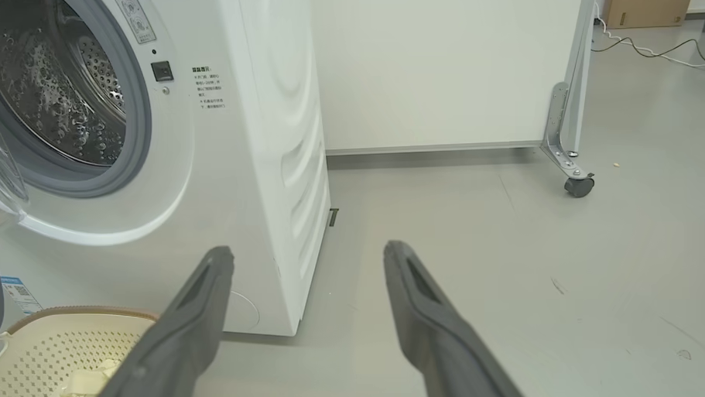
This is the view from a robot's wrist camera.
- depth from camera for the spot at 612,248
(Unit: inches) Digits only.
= 32.6
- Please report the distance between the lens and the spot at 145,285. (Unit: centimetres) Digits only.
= 60.8
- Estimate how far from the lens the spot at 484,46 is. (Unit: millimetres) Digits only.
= 1000
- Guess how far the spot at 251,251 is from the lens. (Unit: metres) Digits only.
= 0.540
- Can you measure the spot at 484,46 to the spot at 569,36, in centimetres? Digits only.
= 19.8
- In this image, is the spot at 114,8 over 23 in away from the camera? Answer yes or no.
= No.
